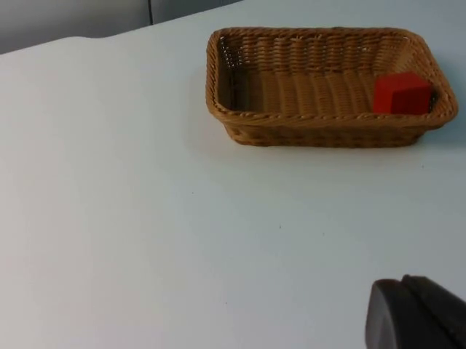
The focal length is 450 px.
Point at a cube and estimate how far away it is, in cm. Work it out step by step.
Pixel: (402, 94)
Opposite edges: (374, 93), (432, 93)
Apparent span = 432 − 374 = 58 px
Physical span ≈ 6.9 cm
Depth = focal length × physical span ÷ apparent span = 450 × 6.9 ÷ 58 = 53.5 cm
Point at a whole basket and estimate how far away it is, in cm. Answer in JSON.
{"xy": [320, 118], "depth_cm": 51.5}
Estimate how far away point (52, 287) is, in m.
0.430
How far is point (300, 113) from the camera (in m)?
0.607
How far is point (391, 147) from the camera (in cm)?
57.4
